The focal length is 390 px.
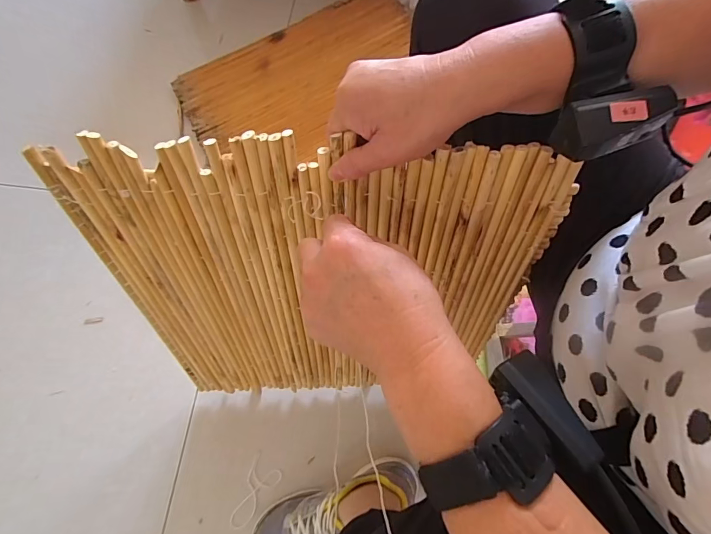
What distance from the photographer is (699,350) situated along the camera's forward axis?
21.8 centimetres

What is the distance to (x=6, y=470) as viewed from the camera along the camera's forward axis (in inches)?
25.47

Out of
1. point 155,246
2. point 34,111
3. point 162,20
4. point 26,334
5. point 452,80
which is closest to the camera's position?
point 452,80

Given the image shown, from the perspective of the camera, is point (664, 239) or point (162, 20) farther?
point (162, 20)

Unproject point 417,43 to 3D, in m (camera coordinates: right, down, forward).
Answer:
(0.055, -0.198, 0.347)

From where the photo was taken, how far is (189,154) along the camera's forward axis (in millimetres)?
305

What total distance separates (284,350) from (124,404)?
1.123 ft

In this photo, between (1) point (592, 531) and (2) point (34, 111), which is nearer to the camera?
(1) point (592, 531)

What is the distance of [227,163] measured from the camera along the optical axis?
308 millimetres

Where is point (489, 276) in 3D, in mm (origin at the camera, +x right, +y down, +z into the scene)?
(145, 10, 424)

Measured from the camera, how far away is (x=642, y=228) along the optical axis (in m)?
0.300

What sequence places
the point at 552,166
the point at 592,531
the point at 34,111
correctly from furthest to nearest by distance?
the point at 34,111 > the point at 552,166 > the point at 592,531

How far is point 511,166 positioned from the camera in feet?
1.000

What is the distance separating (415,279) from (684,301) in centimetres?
16.4

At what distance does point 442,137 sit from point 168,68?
0.990 metres

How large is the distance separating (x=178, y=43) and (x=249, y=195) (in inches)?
36.24

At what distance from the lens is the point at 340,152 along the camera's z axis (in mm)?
297

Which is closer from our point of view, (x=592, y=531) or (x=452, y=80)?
(x=592, y=531)

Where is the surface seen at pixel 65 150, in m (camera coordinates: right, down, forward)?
(-0.626, -0.252, 0.843)

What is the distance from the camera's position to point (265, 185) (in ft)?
1.065

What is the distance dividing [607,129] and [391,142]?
5.28 inches

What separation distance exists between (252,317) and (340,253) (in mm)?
285

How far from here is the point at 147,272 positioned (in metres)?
0.419
